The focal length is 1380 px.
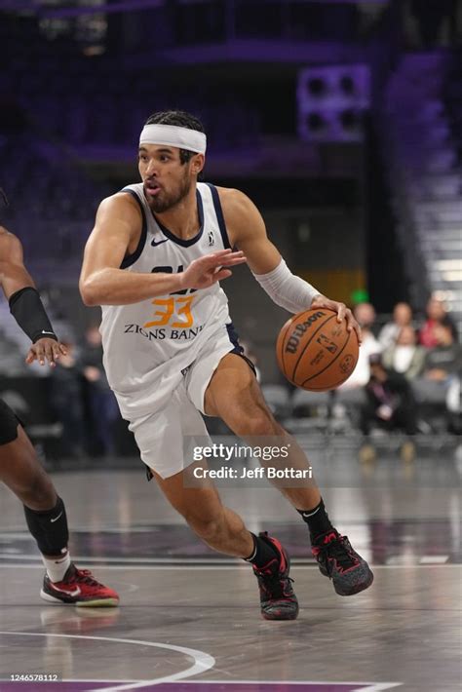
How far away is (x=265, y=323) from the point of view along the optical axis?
27.1 m

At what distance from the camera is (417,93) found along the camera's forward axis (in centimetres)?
2658

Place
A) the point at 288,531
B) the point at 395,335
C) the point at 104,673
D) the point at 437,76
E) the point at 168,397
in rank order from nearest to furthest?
the point at 104,673 < the point at 168,397 < the point at 288,531 < the point at 395,335 < the point at 437,76

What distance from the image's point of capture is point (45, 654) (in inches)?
183

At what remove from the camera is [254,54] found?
92.2ft

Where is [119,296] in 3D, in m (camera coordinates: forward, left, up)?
(4.80, 0.39, 0.17)

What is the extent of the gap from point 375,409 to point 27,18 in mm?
16039

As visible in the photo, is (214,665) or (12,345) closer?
(214,665)

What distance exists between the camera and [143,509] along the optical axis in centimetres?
1052

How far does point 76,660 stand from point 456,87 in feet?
73.1

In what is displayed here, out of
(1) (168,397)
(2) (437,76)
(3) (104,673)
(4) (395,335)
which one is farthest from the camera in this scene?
(2) (437,76)

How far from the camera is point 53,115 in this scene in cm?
2656

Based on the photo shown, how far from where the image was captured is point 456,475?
13398 mm

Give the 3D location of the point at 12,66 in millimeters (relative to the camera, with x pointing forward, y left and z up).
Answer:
(26500, 4193, 5351)

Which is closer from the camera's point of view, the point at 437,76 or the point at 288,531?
the point at 288,531

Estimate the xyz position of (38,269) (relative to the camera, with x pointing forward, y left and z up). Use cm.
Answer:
(2262, 315, 125)

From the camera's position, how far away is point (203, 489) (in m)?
5.34

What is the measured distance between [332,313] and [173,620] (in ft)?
4.50

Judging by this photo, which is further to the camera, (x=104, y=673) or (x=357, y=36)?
(x=357, y=36)

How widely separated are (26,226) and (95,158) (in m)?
4.16

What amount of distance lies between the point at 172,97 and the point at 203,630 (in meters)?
23.4

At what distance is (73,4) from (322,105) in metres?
6.86

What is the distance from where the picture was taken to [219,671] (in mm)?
4273
